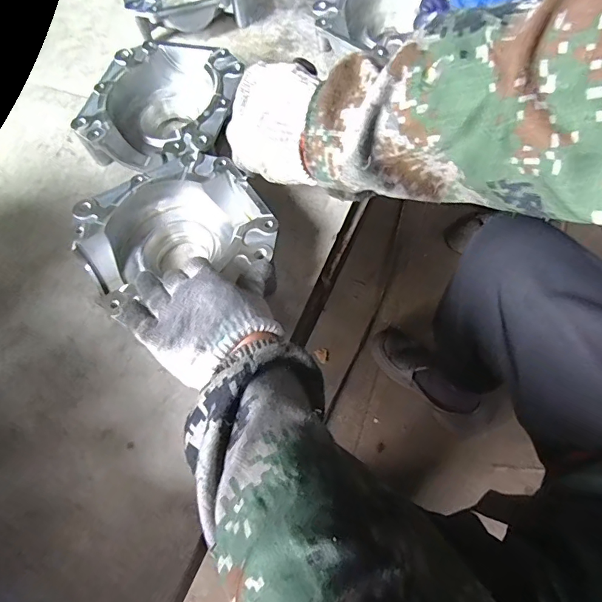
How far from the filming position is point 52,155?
0.58 meters

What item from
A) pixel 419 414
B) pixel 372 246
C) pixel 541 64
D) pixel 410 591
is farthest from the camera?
pixel 372 246

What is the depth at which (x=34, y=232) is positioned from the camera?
1.718 feet

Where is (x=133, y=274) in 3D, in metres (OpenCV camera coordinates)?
(-0.172, -0.027, 0.453)

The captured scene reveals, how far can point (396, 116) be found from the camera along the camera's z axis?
293 mm

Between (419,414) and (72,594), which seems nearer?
(72,594)

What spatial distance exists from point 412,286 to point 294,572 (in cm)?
81.6

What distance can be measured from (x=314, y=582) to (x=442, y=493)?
65.7cm

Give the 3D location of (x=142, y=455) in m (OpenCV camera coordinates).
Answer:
(-0.140, 0.137, 0.389)

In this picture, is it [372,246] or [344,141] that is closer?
[344,141]

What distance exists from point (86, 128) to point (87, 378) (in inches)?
11.49

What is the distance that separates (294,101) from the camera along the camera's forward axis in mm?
340

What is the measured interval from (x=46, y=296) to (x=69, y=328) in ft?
0.17

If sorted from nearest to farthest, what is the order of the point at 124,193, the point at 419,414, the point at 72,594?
the point at 72,594
the point at 124,193
the point at 419,414

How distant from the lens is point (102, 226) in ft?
1.44

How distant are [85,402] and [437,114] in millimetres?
385

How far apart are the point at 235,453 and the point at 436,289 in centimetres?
79.3

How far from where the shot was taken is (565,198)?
273 mm

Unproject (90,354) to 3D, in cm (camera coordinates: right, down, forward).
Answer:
(-20.9, 5.3, 43.6)

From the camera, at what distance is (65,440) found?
395mm

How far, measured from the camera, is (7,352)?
442 millimetres

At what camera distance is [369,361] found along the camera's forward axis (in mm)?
888

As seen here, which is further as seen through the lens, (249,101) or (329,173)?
(249,101)
